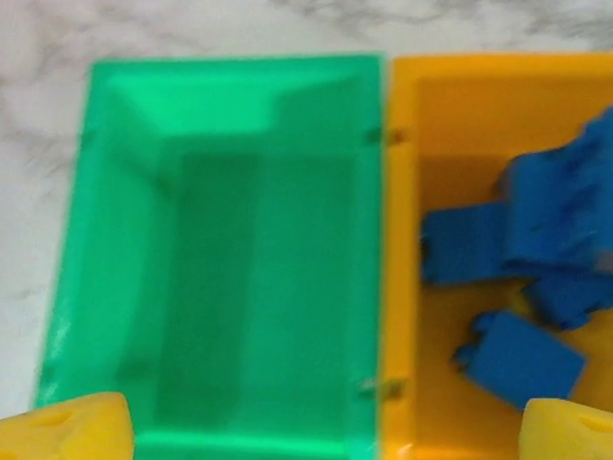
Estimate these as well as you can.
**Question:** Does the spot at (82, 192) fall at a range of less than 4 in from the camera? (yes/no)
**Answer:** no

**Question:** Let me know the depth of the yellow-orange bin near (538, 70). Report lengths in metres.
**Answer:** around 0.190 m

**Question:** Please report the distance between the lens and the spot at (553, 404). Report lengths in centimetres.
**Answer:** around 8.4 cm

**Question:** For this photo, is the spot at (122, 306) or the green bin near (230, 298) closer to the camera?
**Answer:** the spot at (122, 306)

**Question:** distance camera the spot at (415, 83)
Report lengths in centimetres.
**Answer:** around 19.5 cm

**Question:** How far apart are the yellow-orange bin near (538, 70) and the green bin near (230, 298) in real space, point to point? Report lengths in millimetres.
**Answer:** around 172 mm

